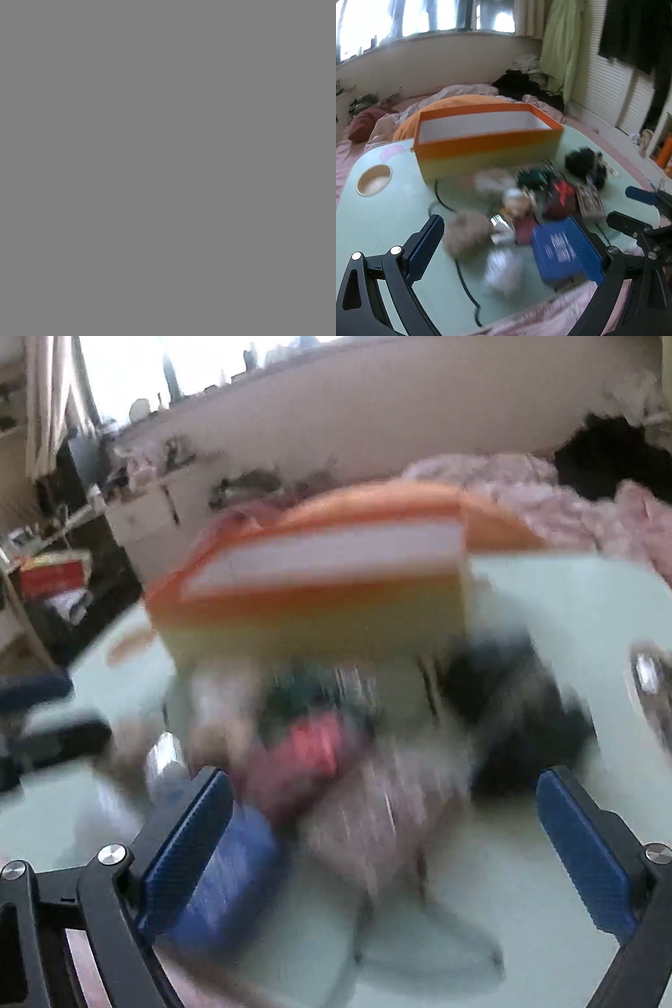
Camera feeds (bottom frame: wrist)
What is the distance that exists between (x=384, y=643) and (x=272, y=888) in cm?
15.1

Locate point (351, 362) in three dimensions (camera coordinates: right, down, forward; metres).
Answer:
(0.022, -1.136, 1.147)

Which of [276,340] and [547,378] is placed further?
[276,340]

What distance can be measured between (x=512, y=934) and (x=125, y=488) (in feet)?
6.504

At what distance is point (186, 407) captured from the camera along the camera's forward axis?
139.9 centimetres

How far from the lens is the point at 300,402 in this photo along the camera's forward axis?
4.242ft

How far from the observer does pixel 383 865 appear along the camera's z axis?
0.430 ft

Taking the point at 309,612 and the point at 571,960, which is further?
the point at 309,612

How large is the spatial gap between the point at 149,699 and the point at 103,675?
10.6 centimetres

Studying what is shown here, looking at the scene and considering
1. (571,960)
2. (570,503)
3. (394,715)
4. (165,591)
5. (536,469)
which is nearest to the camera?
(571,960)

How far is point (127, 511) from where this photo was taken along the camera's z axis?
4.421 ft

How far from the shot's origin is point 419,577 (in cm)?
20.5

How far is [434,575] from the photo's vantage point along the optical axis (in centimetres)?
20.2

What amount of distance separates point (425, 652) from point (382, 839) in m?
0.127

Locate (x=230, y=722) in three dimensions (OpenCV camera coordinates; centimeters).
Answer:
(-5.5, 2.6, 20.2)

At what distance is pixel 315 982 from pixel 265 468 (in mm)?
1716

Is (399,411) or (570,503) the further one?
(399,411)

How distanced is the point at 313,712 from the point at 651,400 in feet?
4.801

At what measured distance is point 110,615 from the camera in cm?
154.0

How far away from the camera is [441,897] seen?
5.26 inches

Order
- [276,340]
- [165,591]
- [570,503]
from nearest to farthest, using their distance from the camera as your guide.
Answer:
[165,591]
[570,503]
[276,340]

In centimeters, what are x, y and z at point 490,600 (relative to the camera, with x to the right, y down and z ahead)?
(11.7, -5.5, 28.4)

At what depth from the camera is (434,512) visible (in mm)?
292
